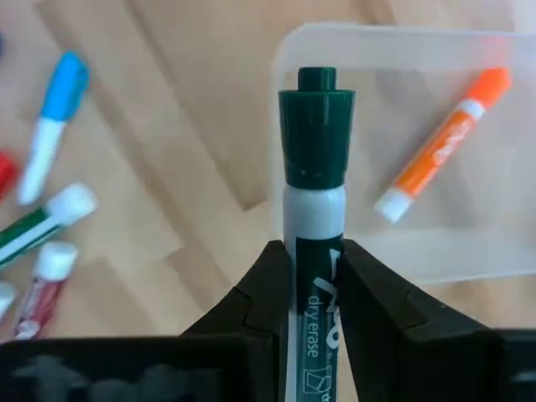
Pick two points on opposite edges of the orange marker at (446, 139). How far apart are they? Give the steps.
True size ≈ 12.9 cm
Edge pixels: (383, 216), (505, 69)
Size in the image = sqrt((505 - 383)^2 + (216 - 69)^2) = 191 px
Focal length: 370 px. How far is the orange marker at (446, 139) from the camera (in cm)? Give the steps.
Distance = focal length * true size / size in the image = 370 * 12.9 / 191 = 25.0 cm
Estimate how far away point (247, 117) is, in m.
0.22
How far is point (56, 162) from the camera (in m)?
0.21
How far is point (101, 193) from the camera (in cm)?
21.4
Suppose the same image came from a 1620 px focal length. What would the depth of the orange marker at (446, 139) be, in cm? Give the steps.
Distance = focal length * true size / size in the image = 1620 * 12.9 / 191 = 109.4 cm
